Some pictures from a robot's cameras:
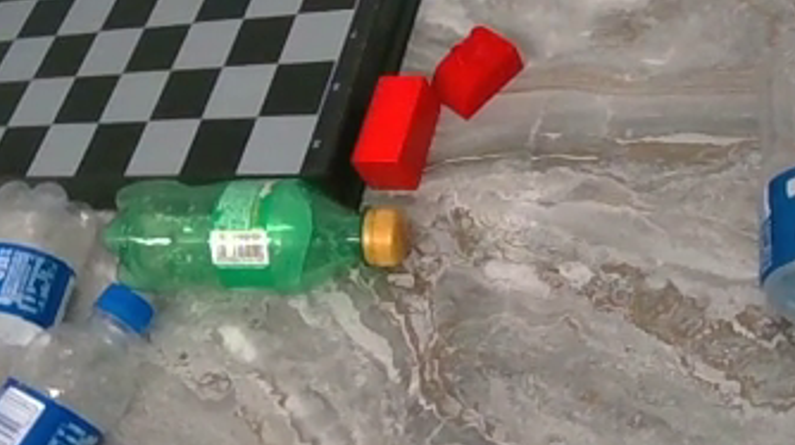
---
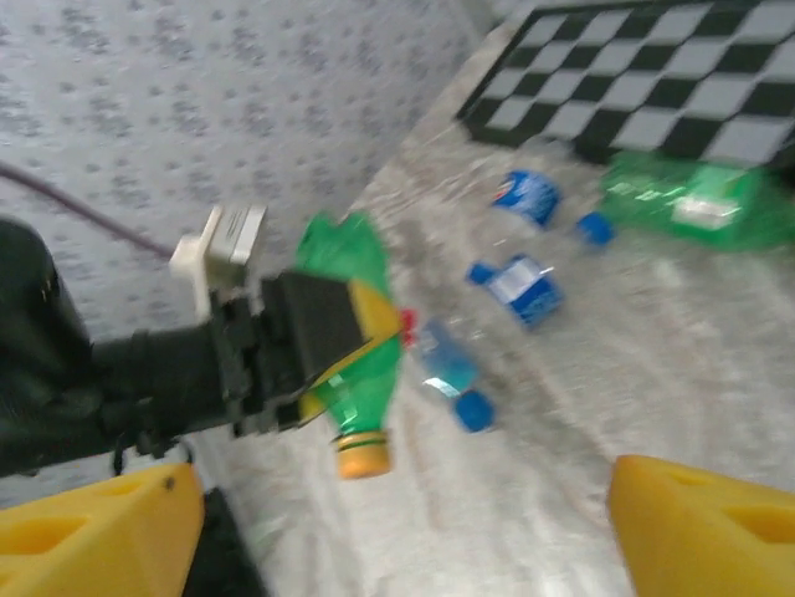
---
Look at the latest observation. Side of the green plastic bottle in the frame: right.
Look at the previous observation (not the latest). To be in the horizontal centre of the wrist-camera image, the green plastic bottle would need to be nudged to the right.
